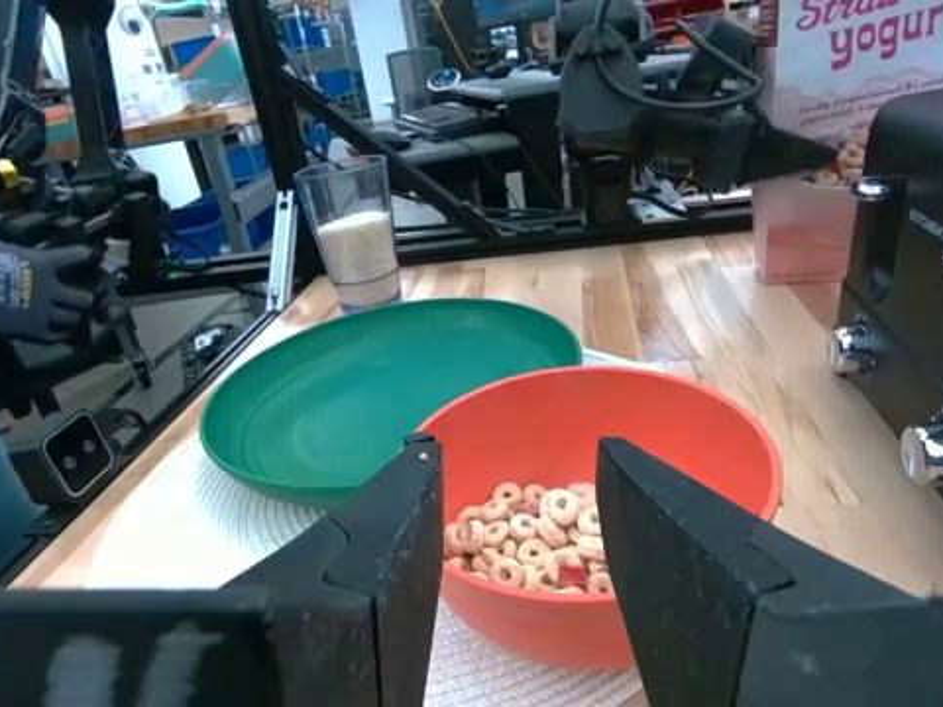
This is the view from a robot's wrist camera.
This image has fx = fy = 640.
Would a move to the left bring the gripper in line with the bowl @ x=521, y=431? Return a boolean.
false
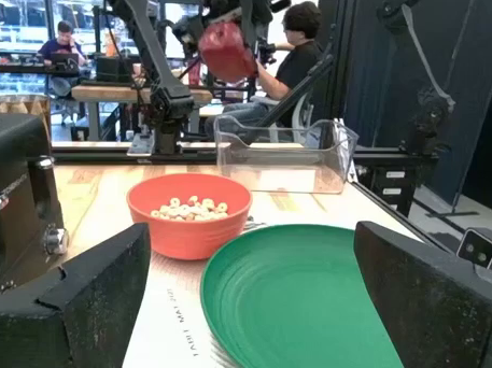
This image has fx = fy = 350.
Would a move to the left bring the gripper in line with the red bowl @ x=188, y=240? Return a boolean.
true
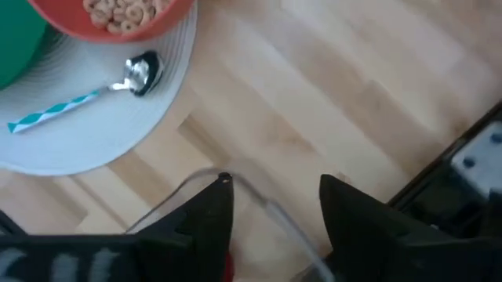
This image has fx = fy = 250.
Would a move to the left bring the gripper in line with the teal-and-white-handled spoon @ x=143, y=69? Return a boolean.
true
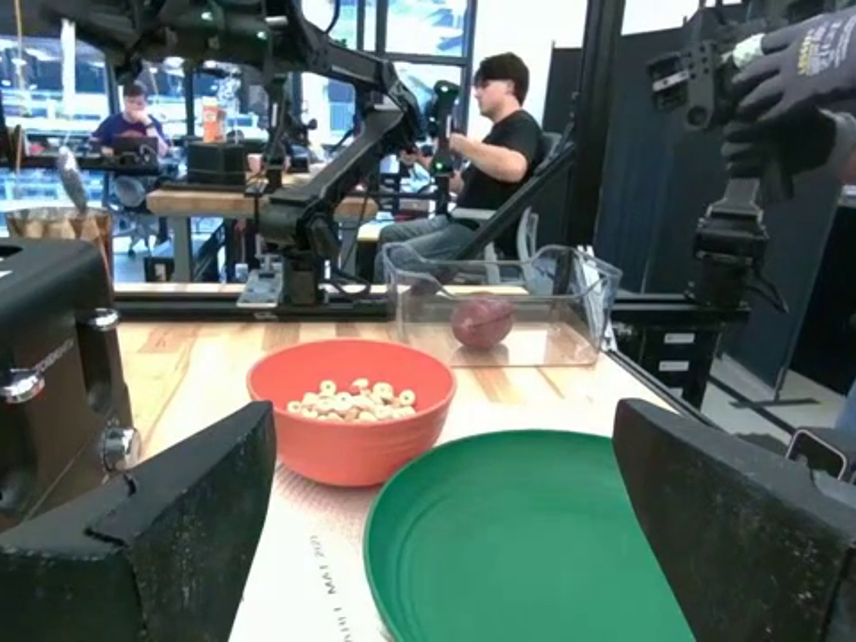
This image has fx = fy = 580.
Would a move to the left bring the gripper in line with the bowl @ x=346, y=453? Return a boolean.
true
